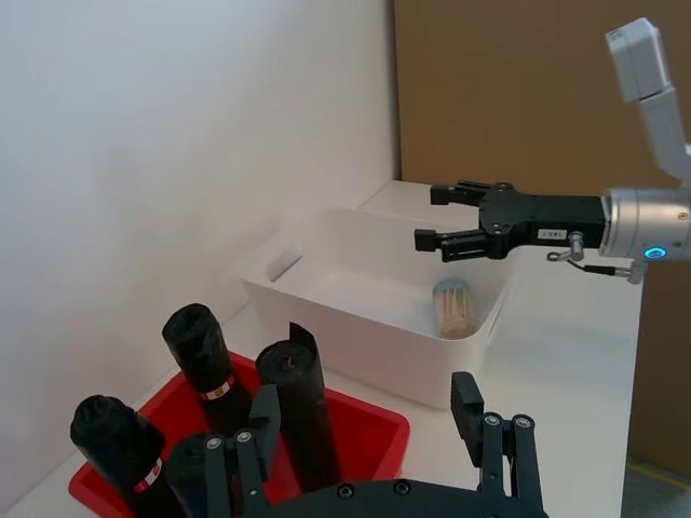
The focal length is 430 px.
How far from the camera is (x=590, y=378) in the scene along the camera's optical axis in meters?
0.461

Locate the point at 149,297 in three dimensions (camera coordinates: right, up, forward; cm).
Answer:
(-23.2, -5.1, 49.7)

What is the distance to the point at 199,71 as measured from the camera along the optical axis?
0.496m

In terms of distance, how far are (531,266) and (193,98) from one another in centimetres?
51.9

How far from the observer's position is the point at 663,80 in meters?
0.263

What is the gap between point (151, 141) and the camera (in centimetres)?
46.2

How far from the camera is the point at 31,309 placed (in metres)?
0.391

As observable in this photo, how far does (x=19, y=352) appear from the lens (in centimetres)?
38.8

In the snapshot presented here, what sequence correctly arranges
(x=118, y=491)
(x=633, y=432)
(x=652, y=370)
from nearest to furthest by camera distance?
(x=118, y=491) → (x=652, y=370) → (x=633, y=432)

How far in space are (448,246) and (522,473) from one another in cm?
22.6

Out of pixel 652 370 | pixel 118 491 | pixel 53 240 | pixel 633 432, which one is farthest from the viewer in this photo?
pixel 633 432

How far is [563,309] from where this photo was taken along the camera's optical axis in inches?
21.87

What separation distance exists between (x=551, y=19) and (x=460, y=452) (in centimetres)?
66.0

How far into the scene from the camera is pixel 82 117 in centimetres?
39.8

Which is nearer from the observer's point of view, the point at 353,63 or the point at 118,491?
the point at 118,491

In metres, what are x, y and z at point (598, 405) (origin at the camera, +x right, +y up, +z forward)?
(0.258, -0.156, 0.432)

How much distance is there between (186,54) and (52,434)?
0.428 m

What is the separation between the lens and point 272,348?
323 mm

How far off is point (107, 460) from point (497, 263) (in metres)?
0.443

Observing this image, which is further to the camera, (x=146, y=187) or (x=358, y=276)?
(x=358, y=276)

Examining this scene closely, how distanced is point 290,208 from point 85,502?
1.516 ft

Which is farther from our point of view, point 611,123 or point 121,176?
point 611,123

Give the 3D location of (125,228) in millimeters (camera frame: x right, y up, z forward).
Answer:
(-238, 27, 455)
